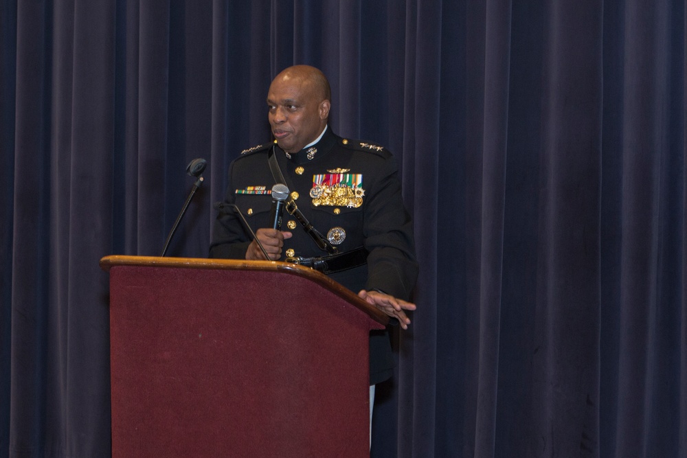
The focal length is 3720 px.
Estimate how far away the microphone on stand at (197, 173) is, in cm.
992.8
